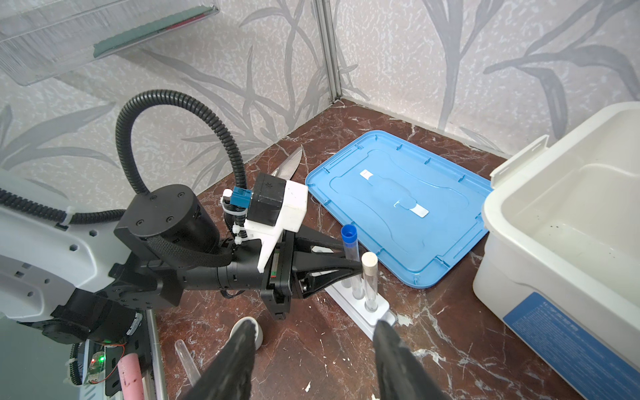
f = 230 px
The white six-hole rack located at column 367, row 315 is on the left or the right of the end effector?
A: left B: right
B
Along the line the hand is pointing, how far ahead of the fingertips does the white six-hole rack located at column 367, row 315 lie?
A: 7.5 centimetres B: 13.7 centimetres
B
